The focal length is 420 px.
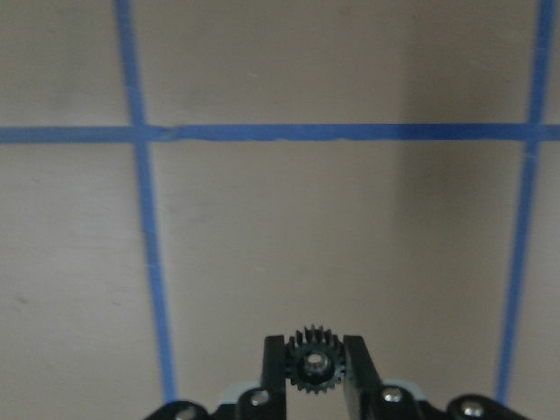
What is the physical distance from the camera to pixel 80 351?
273 mm

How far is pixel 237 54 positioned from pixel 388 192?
0.113 metres

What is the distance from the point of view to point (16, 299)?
0.878 ft

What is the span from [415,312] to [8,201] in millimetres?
256

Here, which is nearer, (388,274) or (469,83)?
(469,83)

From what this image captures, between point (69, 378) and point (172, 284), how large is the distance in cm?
10.1

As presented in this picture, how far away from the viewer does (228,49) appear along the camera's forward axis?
0.744ft

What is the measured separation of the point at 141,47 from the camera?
22.9 cm

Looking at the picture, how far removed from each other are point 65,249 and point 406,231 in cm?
20.7

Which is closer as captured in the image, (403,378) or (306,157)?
(306,157)

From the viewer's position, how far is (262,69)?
0.228 metres

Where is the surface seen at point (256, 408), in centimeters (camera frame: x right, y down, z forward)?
(-0.6, 5.2, 10.9)

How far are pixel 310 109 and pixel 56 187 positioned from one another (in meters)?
0.158

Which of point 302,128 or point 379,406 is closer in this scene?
point 379,406

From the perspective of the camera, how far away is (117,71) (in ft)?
0.765

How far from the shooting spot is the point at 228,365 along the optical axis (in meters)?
0.267

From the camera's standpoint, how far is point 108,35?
229 millimetres

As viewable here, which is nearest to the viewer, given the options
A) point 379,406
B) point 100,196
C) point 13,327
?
point 379,406

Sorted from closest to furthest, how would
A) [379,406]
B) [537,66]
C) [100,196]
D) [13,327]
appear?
[379,406] < [537,66] < [100,196] < [13,327]

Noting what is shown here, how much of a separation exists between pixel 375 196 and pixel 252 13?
0.394 feet

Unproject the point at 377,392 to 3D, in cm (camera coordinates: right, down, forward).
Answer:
(2.6, 4.9, 11.2)

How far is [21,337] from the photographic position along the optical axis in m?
0.274

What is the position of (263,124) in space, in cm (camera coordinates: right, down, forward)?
(-0.9, -4.8, 23.4)
